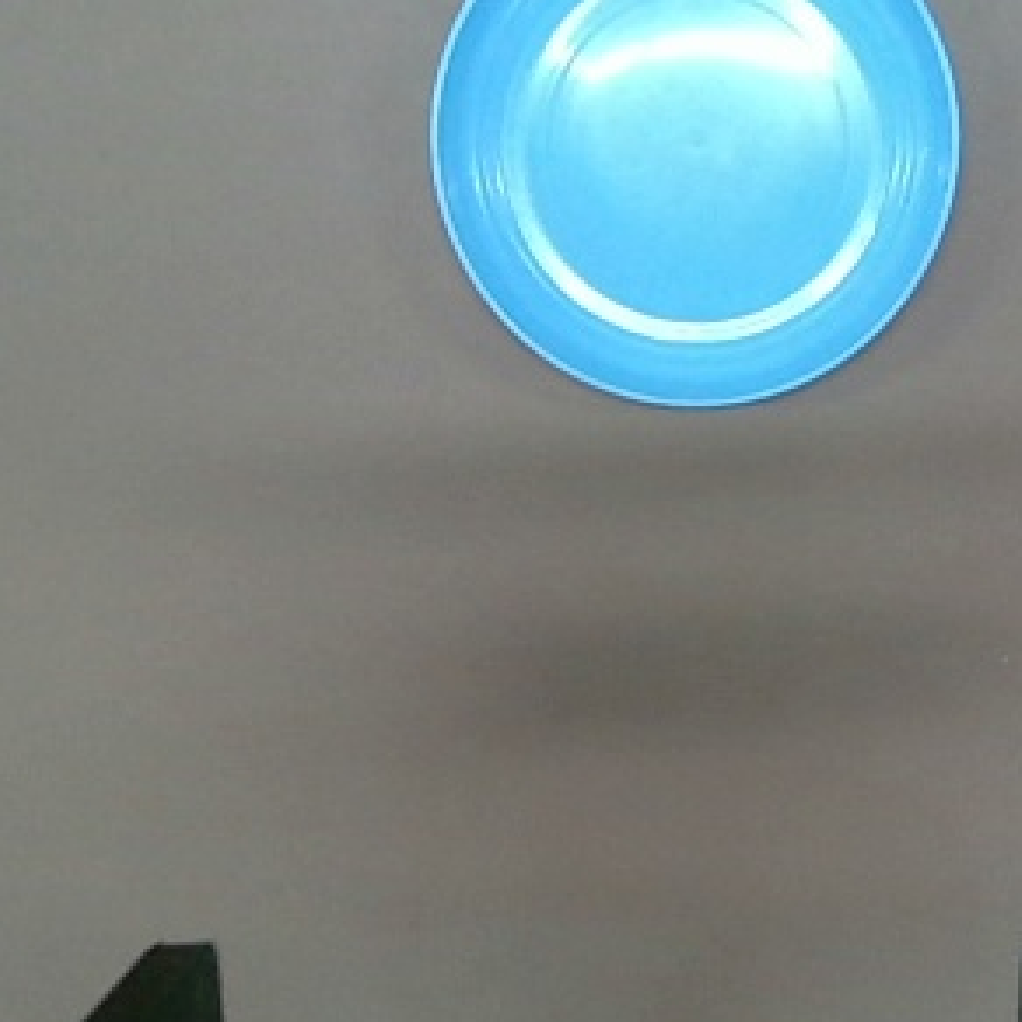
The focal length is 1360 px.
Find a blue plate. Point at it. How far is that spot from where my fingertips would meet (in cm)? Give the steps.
Where the fingertips would meet: pixel (625, 972), depth ≈ 16.4 cm
Blue plate: pixel (694, 92), depth ≈ 51.9 cm
Forward = object depth - fingertip depth = 51.9 - 16.4 = 35.5 cm
Right of the fingertips ≈ 0.4 cm
Down from the fingertips ≈ -20.3 cm
Distance = √(forward² + right² + down²) = √(35.5² + 0.4² + (-20.3)²) = 40.9 cm
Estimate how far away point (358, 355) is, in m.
0.548
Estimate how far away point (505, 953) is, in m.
0.606
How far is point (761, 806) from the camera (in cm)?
59.0
